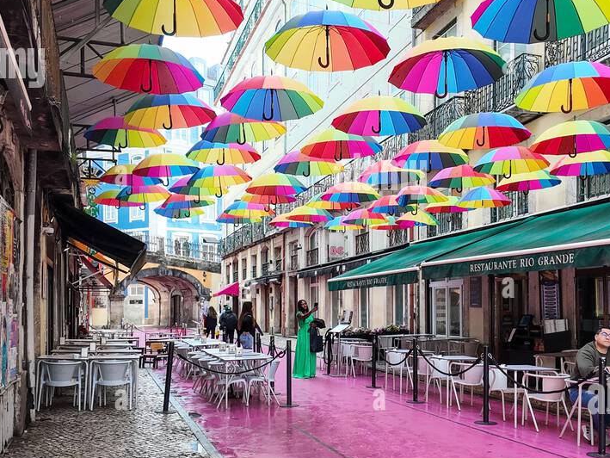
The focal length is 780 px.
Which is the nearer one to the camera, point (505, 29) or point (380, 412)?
point (505, 29)

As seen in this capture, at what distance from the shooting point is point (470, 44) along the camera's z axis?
33.1 feet

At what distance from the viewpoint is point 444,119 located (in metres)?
20.5

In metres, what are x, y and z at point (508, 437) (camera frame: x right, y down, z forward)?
(2.60, 2.67, 9.75)

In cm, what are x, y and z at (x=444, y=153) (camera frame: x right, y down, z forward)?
(259, -140, 1423)

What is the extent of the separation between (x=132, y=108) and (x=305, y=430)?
19.2 ft

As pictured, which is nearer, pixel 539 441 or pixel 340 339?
pixel 539 441

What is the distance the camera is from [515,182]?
1430 cm

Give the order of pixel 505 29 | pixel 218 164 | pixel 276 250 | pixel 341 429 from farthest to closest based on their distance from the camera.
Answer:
pixel 276 250 → pixel 218 164 → pixel 341 429 → pixel 505 29

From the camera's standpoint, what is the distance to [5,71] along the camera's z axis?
5.73 meters

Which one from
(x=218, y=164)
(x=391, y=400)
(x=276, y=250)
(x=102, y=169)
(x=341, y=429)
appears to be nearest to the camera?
(x=341, y=429)

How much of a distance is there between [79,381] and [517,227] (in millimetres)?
8635

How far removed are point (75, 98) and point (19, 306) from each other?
9.40 m

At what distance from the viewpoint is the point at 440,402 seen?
515 inches

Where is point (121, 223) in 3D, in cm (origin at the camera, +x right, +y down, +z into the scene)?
(-1222, -39, 5370)

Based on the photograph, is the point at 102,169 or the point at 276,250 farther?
the point at 276,250

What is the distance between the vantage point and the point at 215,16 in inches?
336

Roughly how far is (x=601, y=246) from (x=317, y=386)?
8.04m

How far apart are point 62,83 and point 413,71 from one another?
5130 millimetres

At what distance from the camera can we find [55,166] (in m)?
12.8

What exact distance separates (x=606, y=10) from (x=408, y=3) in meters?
2.54

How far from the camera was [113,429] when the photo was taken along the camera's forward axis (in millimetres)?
10723

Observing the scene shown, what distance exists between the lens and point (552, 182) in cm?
1463
